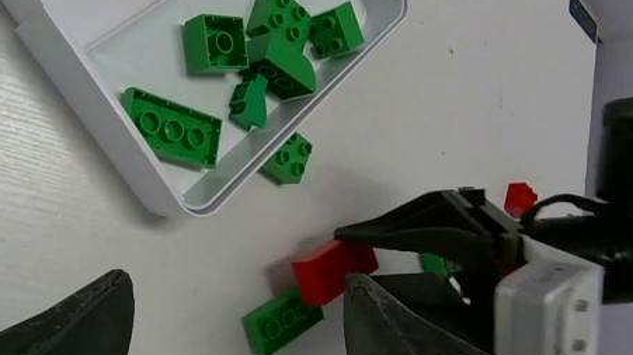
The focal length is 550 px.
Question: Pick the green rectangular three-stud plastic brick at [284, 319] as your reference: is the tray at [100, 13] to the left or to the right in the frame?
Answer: left

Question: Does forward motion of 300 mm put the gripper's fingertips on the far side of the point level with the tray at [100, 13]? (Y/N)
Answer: Y

